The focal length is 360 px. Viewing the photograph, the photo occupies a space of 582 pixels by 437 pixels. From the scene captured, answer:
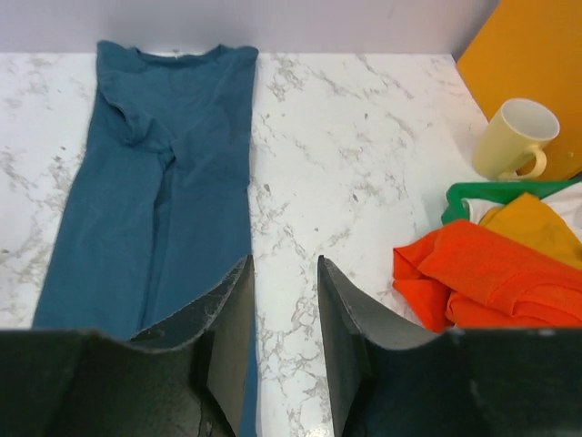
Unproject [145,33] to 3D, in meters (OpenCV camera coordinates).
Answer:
(-0.253, -0.328, 0.619)

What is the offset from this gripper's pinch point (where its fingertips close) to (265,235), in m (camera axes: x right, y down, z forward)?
(-0.029, 0.000, 0.325)

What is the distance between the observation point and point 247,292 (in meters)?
0.134

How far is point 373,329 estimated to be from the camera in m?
0.078

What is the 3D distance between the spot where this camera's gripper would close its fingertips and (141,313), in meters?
0.314

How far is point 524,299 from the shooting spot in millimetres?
335

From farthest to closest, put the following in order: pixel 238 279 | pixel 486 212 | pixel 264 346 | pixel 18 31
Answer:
pixel 18 31
pixel 486 212
pixel 264 346
pixel 238 279

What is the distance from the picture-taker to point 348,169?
1.783 feet

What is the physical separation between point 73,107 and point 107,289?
0.331m

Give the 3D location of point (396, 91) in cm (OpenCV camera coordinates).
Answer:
(19.6, -23.4, 64.7)

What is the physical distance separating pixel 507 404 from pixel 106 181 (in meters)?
0.531

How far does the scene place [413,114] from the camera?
0.621 m

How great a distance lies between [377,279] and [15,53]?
28.39 inches

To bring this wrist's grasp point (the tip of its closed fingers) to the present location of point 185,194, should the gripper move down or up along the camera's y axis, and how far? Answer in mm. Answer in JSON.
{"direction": "up", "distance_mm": 55}

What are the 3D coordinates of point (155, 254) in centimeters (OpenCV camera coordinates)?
(-16.7, 4.3, 44.2)

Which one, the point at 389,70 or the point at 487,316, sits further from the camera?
the point at 389,70

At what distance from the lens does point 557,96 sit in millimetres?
510

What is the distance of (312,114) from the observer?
0.599 metres

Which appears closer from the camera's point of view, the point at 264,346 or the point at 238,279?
the point at 238,279

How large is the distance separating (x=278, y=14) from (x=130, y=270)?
0.491 meters

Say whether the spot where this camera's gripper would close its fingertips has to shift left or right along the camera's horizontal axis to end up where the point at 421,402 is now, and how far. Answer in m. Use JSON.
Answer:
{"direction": "right", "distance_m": 0.020}

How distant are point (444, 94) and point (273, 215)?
41.8 centimetres

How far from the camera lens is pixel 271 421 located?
363 millimetres

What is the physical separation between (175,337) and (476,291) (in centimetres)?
35.9

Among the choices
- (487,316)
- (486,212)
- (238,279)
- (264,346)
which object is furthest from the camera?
(486,212)

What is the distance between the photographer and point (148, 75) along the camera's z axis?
589 mm

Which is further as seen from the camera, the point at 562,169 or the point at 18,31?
the point at 18,31
